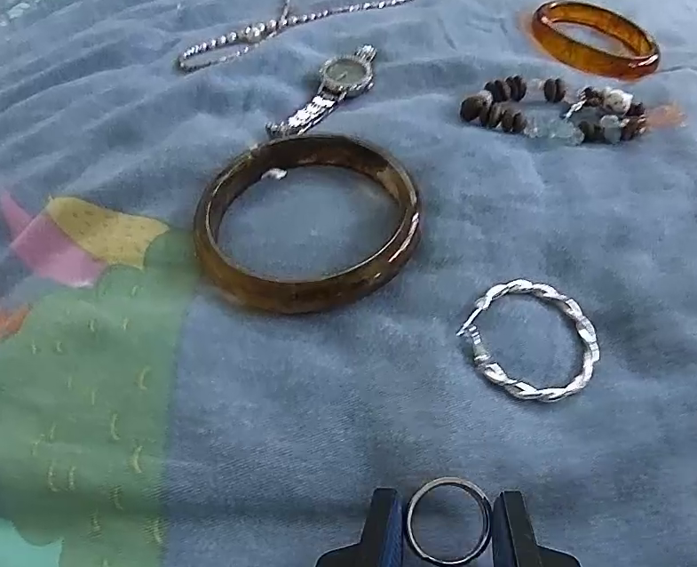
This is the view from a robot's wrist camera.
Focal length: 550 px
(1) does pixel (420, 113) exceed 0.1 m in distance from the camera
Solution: Yes
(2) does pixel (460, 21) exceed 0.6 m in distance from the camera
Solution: No
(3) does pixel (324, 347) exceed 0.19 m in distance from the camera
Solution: No
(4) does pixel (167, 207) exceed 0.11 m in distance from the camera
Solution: Yes
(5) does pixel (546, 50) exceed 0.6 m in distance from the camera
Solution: No
